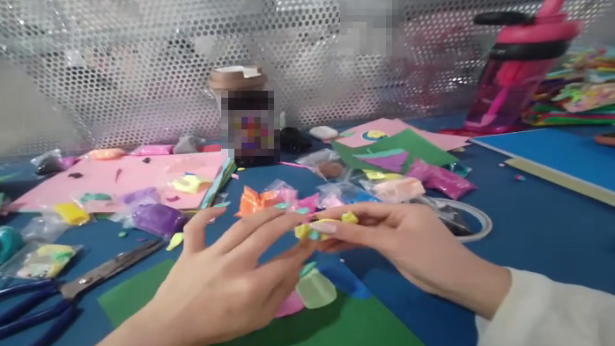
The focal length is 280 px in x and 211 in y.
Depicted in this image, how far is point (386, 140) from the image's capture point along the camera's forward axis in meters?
0.524

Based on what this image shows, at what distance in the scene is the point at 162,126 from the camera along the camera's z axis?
560mm

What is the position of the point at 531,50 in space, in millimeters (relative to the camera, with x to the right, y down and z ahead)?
(331, -241, 540)

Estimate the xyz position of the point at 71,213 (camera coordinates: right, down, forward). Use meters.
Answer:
(-0.314, 0.068, 0.316)

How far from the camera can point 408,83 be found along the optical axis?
731 mm

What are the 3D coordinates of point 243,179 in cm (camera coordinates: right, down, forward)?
(-10.1, 1.3, 43.4)

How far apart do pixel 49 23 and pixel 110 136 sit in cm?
24.9

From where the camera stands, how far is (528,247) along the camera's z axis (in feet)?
1.085

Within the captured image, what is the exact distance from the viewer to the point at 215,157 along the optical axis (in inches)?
19.16

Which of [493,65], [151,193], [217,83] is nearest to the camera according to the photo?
[151,193]

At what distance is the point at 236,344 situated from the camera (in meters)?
0.181

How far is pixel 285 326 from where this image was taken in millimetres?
198

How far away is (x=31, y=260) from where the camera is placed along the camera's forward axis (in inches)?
9.48

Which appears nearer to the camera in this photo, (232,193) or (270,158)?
(232,193)

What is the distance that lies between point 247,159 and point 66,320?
1.172 ft

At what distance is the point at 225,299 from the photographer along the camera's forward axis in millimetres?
150

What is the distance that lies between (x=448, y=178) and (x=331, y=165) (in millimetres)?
151

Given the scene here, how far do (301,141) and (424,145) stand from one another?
195mm

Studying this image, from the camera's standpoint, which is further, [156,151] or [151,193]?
[156,151]

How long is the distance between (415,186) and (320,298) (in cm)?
21.7

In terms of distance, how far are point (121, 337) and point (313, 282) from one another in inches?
6.25

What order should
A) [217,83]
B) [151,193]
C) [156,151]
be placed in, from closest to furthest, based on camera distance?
[151,193], [217,83], [156,151]
